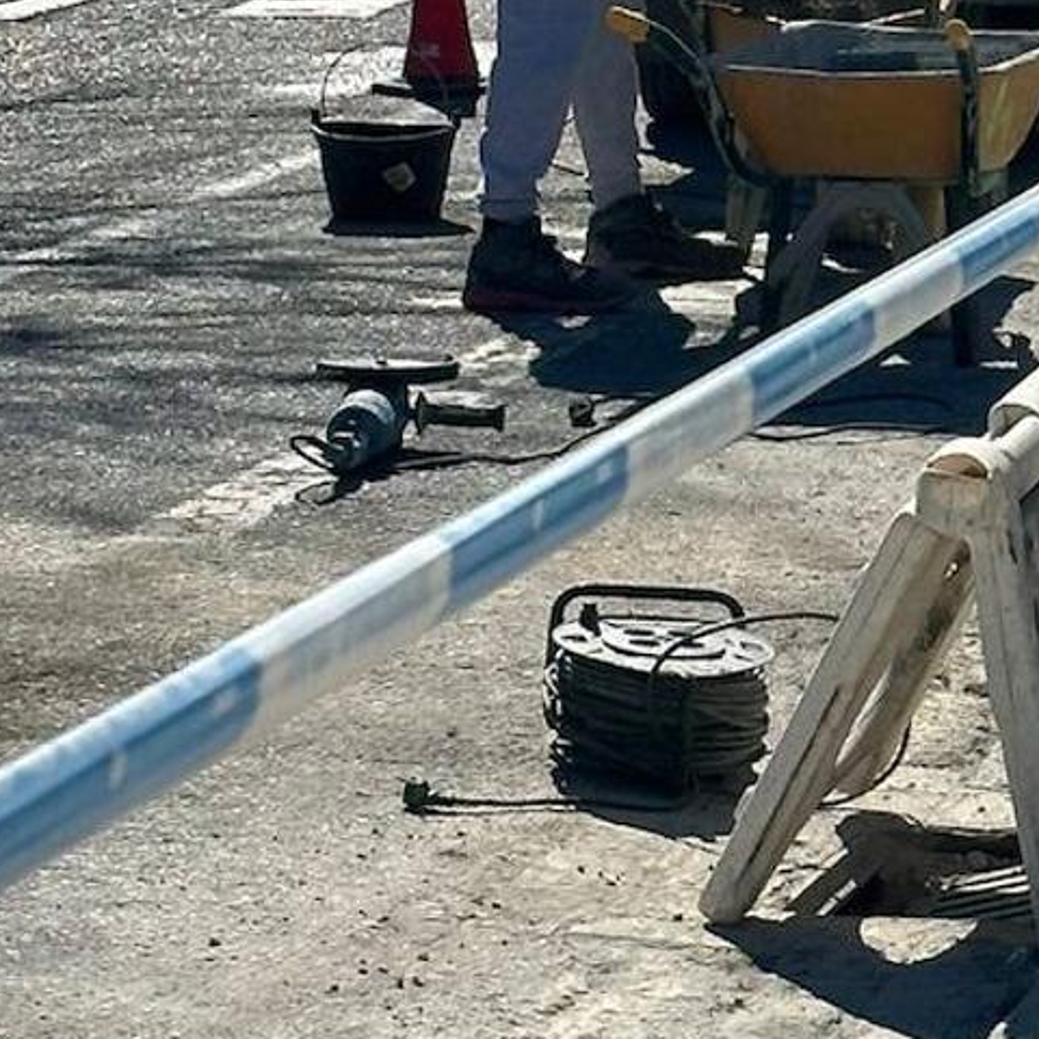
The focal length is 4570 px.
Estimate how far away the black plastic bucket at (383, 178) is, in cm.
1117.2
